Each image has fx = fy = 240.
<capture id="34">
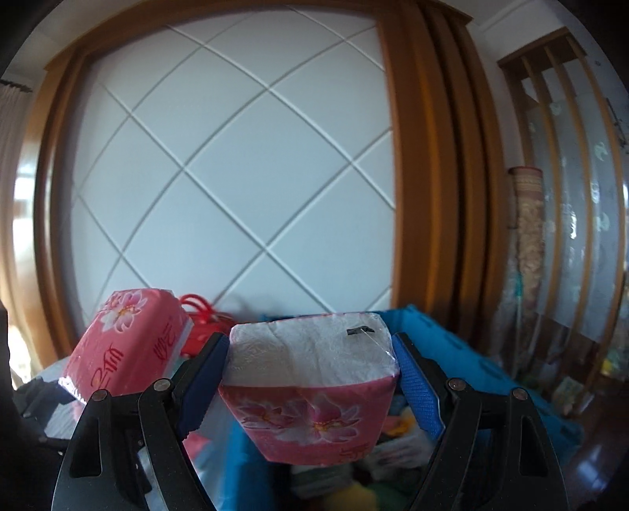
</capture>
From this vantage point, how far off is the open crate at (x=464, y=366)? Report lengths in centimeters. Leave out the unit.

35.9

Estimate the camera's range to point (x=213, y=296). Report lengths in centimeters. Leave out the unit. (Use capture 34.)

80.5

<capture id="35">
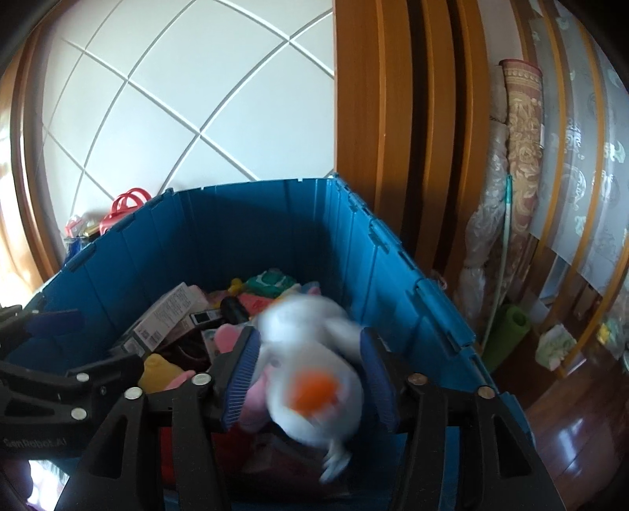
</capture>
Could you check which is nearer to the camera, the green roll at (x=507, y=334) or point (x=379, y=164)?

point (x=379, y=164)

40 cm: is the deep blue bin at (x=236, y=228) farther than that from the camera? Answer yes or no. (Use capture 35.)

yes

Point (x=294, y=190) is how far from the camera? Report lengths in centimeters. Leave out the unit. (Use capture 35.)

52.0

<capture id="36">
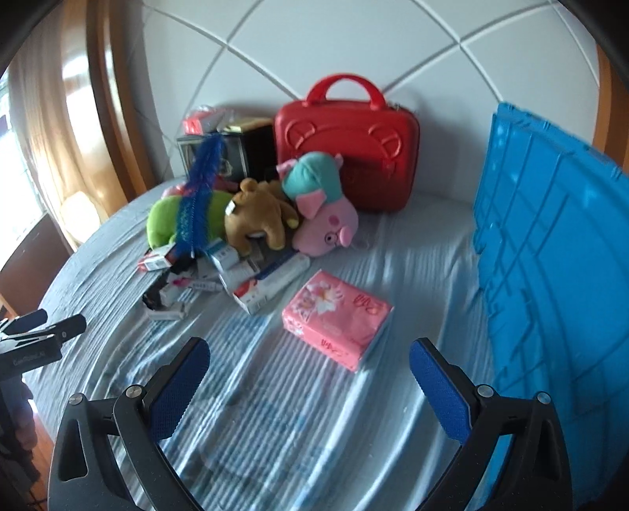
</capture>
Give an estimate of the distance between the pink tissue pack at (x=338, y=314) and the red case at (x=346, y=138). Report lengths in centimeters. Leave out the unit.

32.1

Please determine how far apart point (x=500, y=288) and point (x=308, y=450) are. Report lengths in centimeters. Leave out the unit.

28.6

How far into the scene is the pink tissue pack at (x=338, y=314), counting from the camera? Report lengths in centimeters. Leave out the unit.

28.5

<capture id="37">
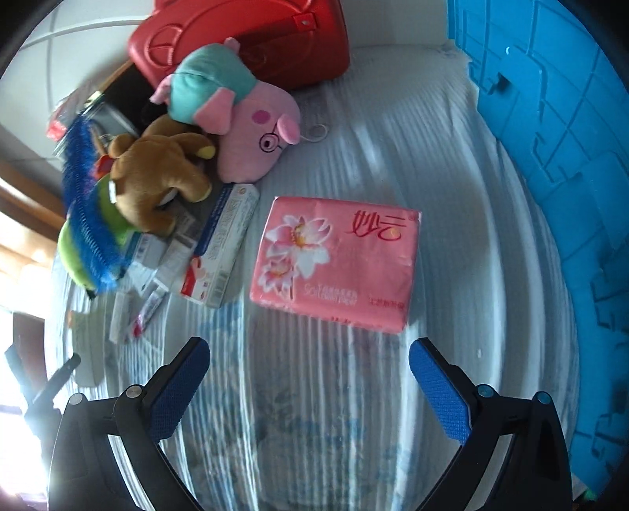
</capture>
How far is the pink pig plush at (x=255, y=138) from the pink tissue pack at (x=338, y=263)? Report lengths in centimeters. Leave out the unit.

16.0

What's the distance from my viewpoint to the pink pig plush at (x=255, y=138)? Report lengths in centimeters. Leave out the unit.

21.8

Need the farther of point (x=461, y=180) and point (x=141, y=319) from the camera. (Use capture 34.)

point (x=461, y=180)

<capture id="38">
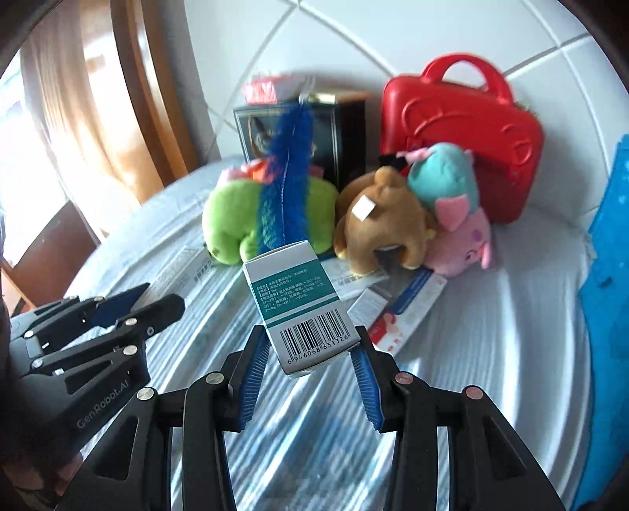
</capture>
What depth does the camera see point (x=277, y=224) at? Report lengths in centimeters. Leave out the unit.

26.7

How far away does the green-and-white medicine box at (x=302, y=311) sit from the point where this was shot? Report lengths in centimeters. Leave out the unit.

10.2

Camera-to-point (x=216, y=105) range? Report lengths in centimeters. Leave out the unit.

56.9

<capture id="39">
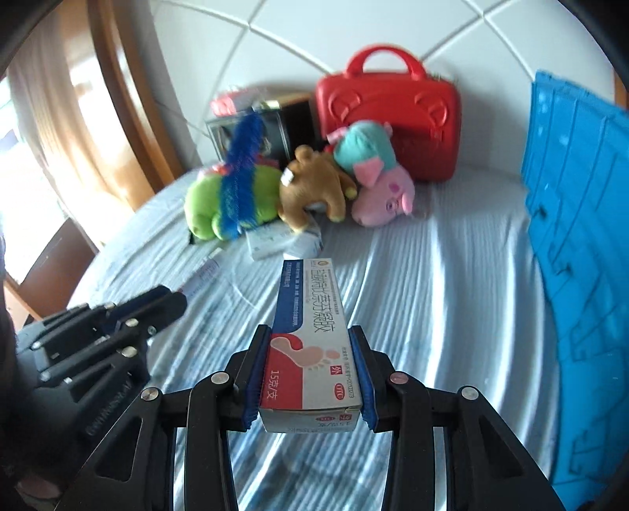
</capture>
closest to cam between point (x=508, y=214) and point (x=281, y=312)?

point (x=281, y=312)

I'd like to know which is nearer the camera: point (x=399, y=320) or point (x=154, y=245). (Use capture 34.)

point (x=399, y=320)

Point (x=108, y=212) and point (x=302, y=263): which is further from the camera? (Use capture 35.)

point (x=108, y=212)

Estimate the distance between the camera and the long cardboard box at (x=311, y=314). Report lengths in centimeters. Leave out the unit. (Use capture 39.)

12.4

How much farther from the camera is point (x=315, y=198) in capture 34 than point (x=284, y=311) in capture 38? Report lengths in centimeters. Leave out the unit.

67.6

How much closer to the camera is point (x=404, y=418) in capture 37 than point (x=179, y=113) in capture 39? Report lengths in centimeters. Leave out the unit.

48.7

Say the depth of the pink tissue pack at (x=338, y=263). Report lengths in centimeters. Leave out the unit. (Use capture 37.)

16.1

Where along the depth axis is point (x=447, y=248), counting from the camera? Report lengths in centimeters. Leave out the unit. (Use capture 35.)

73.6

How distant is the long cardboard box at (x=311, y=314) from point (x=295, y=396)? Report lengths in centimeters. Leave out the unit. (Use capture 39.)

5.0

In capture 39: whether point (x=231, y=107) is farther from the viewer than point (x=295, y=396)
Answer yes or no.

yes

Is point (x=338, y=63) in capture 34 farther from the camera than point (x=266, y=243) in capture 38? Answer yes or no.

yes

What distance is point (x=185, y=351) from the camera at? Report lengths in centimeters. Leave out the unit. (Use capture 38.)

27.0

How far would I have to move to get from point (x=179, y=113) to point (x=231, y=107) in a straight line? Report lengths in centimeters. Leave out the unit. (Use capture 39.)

38.2

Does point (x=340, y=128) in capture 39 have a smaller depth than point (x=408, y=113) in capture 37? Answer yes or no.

no

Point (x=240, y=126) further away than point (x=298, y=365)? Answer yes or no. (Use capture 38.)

yes

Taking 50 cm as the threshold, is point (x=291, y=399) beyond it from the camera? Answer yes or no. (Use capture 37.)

no

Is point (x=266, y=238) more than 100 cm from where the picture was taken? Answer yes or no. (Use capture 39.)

no

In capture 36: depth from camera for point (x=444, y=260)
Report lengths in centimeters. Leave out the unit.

40.4

